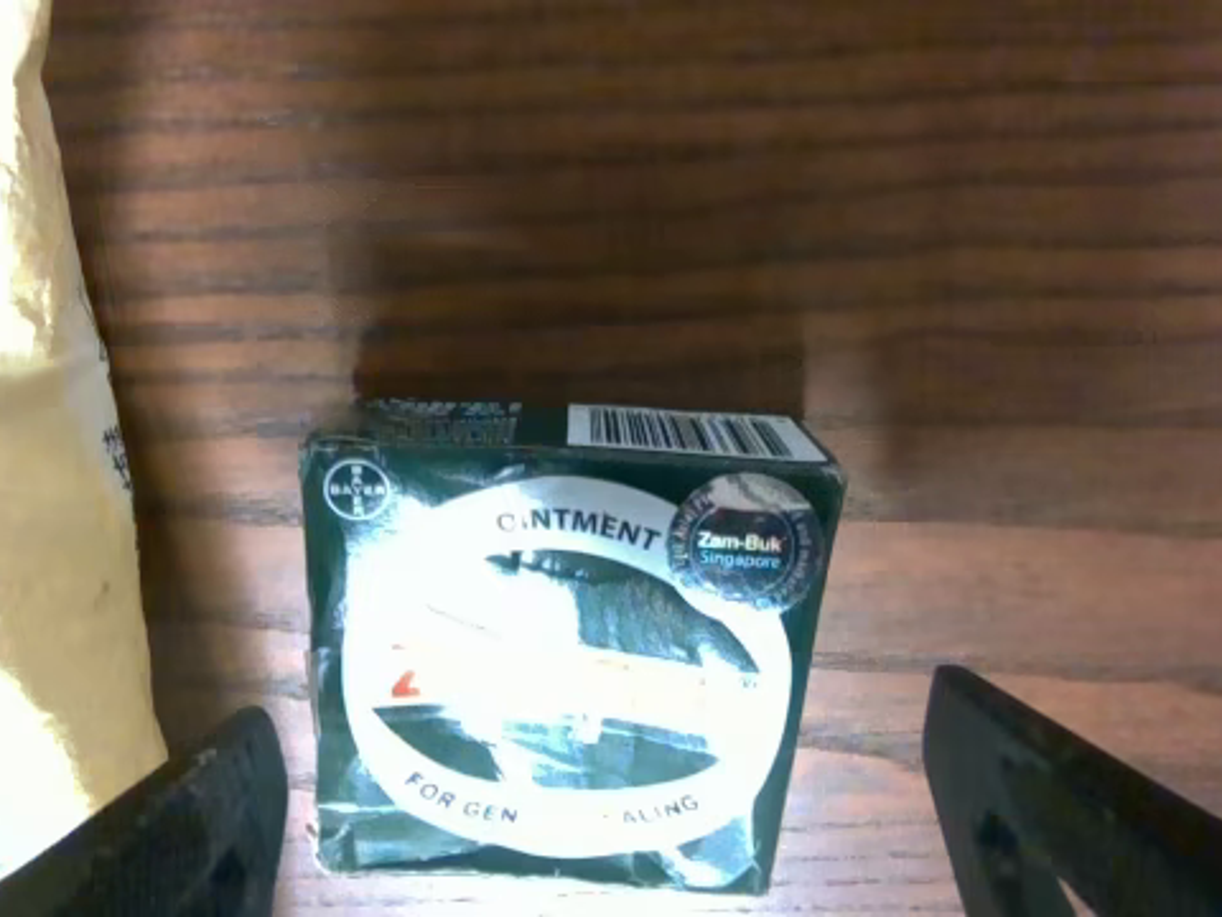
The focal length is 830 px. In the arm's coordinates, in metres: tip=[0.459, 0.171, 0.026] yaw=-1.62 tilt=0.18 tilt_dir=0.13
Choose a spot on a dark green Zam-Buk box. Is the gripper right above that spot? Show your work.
Dark green Zam-Buk box: at (568, 556)
Spot straight below the gripper: (573, 758)
Gap right in the image ≈ -0.001 m
Gap up in the image ≈ 0.026 m
Image right, in the arm's axes = (cos(yaw), sin(yaw)) = (cos(-1.62), sin(-1.62)) = (-0.049, -0.999)
Image up, in the arm's axes = (-sin(yaw), cos(yaw)) = (0.999, -0.049)
Move = gap right × image right + gap up × image up = -0.001 × (-0.049, -0.999) + 0.026 × (0.999, -0.049) = (0.026, 0.000) m
New position = tip + move = (0.459, 0.171) + (0.026, 0.000) = (0.485, 0.171) m
Distance to move = √(0.026² + 0.000²) = 0.026 m
Lined up (within 0.02 m)? 0.026 ≥ 0.02, so no
